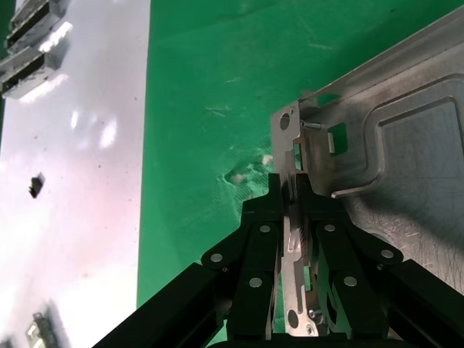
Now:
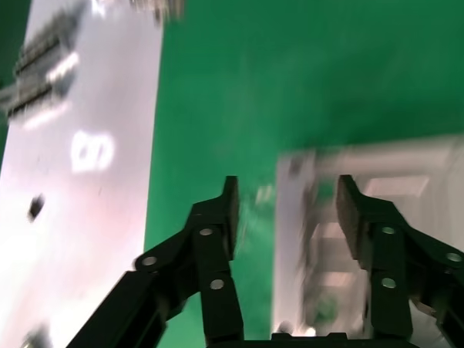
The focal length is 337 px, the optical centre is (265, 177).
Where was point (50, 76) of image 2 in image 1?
[43, 48]
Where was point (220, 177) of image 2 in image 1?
[220, 145]
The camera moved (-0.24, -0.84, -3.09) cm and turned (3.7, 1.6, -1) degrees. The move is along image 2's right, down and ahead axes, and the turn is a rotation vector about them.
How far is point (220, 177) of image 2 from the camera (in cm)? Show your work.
Same point in image 1: (220, 145)
Lens distortion: small
Without the rotation = (220, 145) rotated by (-3.7, -1.6, 1) degrees = (211, 166)
Shift in y = 166 - 177 = -11 px
Pixels from centre = 166 - 177 = -11 px
Depth = (focal length * move down - pixels from centre * move ahead) / shift = (337 * (-0.84) - (-11) * (-3.09)) / (-11) = (-283.08 - 33.99) / (-11) = -317.07 / (-11) = 28.8 cm
